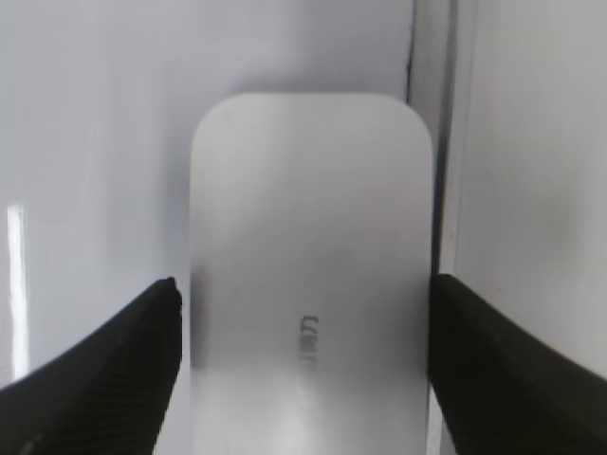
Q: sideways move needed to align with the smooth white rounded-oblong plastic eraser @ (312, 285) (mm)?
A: right: 3 millimeters
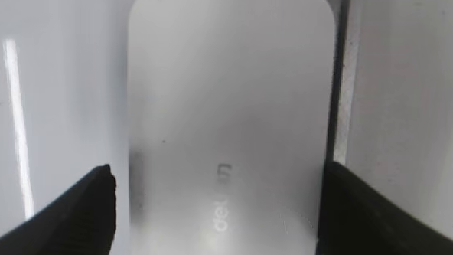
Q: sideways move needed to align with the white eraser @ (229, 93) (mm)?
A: right: 4 millimeters
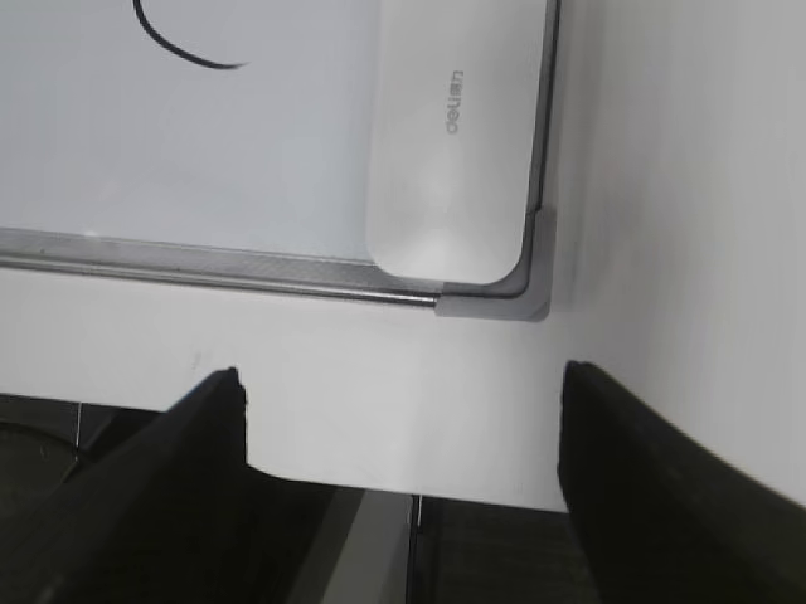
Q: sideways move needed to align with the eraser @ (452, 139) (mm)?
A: right: 23 millimeters
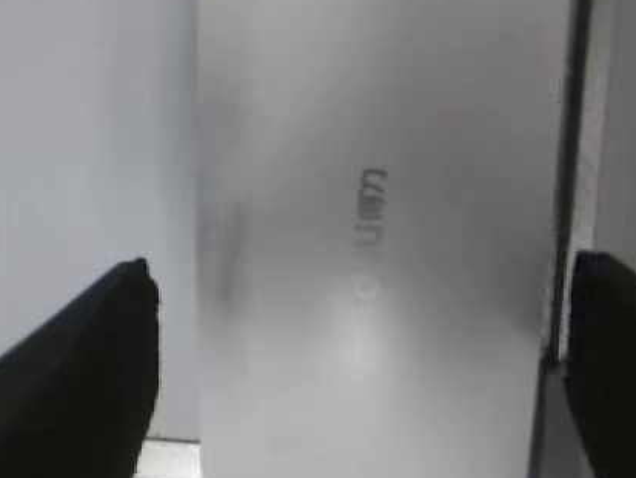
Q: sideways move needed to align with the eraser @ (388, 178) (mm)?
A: right: 5 millimeters
